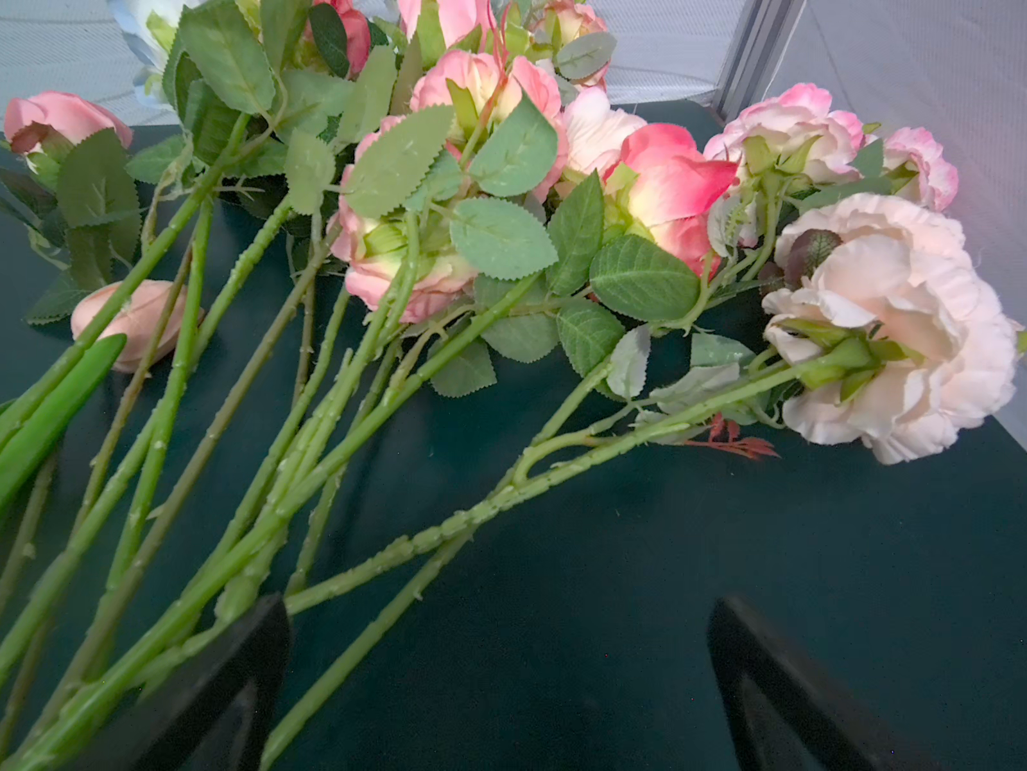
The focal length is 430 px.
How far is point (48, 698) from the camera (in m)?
0.126
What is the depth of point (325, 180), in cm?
19.0
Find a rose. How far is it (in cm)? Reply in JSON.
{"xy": [900, 279], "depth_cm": 15.4}
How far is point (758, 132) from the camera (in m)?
0.228
